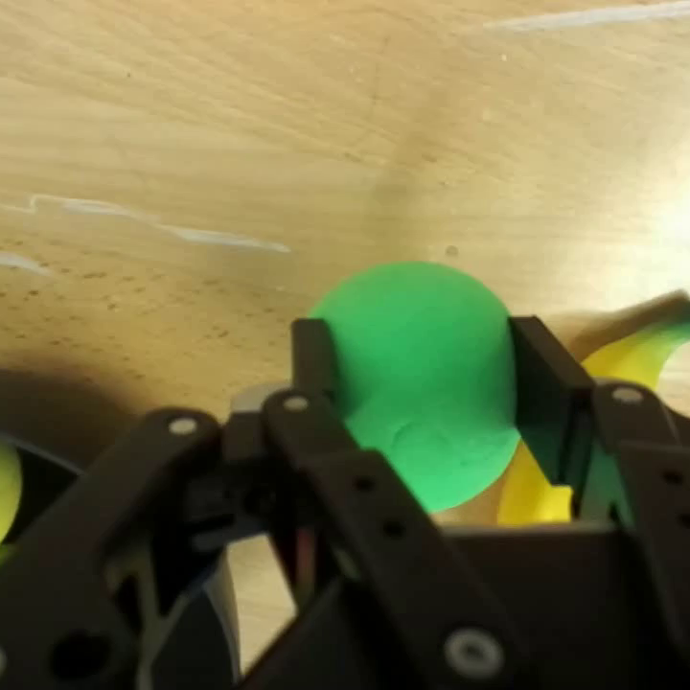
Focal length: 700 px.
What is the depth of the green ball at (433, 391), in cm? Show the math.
Real size ~ 5.9 cm
Endpoints: (393, 263), (468, 500)
Size in pixels = sqrt((468 - 393)**2 + (500 - 263)**2) = 249 px
Depth = focal length * real size / size in pixels = 700 * 5.9 / 249 = 16.6 cm
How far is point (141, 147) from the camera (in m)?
0.202
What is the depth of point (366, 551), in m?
0.080
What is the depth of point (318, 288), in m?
0.218
